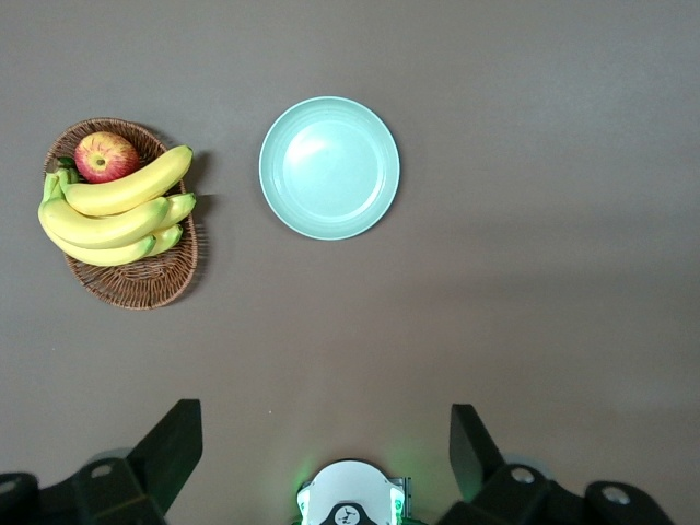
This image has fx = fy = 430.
Prompt: The point at (549, 377) vs the point at (84, 182), which is nearer the lens?
Response: point at (84, 182)

Prompt: I want to know how far the point at (549, 377) is from the point at (599, 155). Use centimeters. Roughly is fine. Number only.
Response: 36

Prompt: Report the depth difference of the point at (361, 395) with respect to the point at (340, 30). Use centimeters. Roughly is fine. Number only.
Response: 13

Prompt: what is distance of the point at (430, 340) to the camera
Use centimeters. Roughly is fine. Number only.
Response: 68

Prompt: What depth would a depth sensor at the camera report for the point at (671, 410)? Use centimeters. Roughly is fine. Number only.
Response: 71

